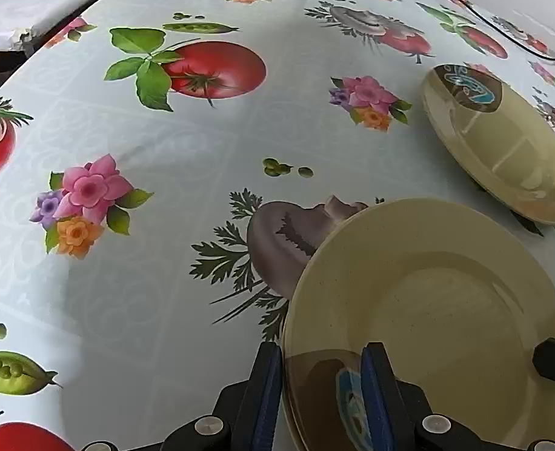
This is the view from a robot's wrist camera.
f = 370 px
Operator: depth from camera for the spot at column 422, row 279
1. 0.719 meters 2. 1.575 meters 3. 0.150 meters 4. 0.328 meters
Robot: 3
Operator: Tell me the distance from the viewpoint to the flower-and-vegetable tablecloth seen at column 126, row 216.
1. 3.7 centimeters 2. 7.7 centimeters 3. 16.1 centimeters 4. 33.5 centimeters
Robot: 3
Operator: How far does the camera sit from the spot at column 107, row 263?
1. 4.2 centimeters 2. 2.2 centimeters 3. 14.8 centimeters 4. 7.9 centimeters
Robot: 3
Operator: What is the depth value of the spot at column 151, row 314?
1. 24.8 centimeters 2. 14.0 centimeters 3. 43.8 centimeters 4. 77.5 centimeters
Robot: 2
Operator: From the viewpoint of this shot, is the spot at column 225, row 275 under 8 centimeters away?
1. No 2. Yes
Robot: 1
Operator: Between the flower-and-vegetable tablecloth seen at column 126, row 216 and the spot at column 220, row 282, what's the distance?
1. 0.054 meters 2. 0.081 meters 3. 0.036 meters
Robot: 1
